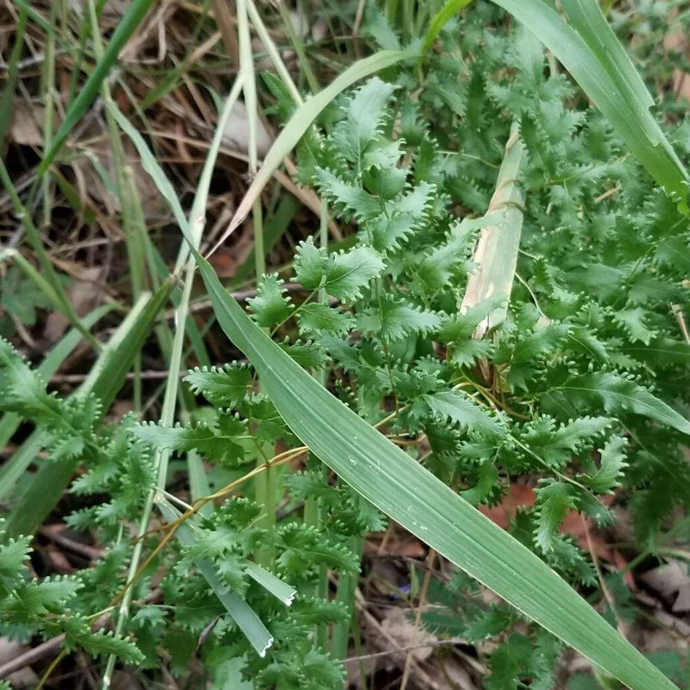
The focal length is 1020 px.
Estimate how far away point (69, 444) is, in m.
0.41
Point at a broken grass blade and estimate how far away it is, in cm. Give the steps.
Pixel: (497, 243)
Endpoints: (479, 338), (517, 129)
Apparent size = sqrt((517 - 479)^2 + (338 - 129)^2) = 212 px
Physical size: about 9.3 cm
Distance = focal length * physical size / apparent size = 1020 * 9.3 / 212 = 44.7 cm
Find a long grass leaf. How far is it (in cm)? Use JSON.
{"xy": [138, 9], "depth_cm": 48.2}
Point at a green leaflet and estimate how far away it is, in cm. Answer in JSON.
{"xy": [629, 401], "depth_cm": 38.5}
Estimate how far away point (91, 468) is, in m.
0.42
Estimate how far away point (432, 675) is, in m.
0.58
